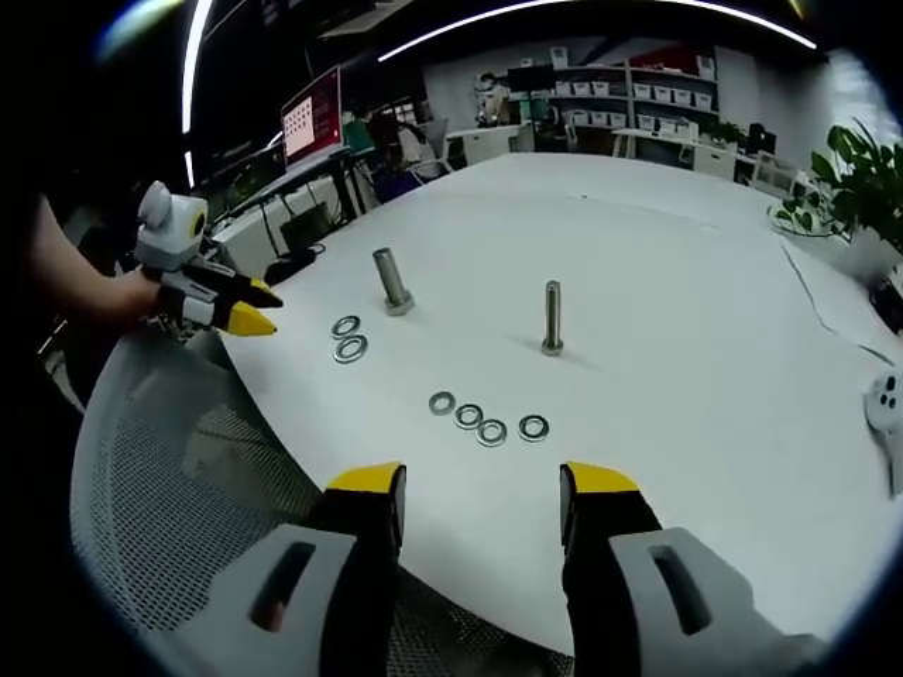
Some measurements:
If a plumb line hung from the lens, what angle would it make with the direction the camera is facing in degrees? 49 degrees
